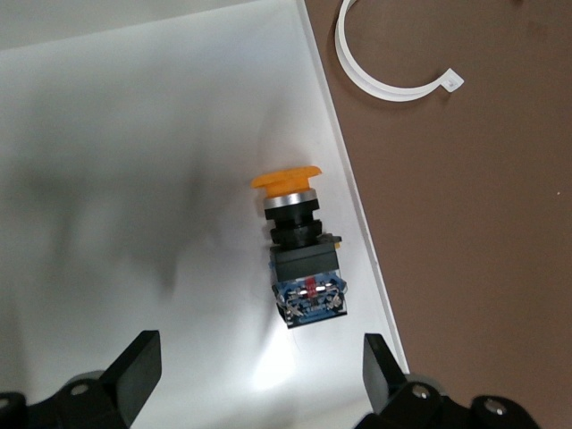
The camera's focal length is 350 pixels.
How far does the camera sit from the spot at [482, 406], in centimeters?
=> 9.7 centimeters
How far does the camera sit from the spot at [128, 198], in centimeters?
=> 21.4 centimeters
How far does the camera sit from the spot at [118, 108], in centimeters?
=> 21.6 centimeters
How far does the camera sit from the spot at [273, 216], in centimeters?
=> 19.3 centimeters
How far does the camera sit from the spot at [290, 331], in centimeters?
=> 21.8 centimeters
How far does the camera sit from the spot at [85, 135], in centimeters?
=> 21.4 centimeters
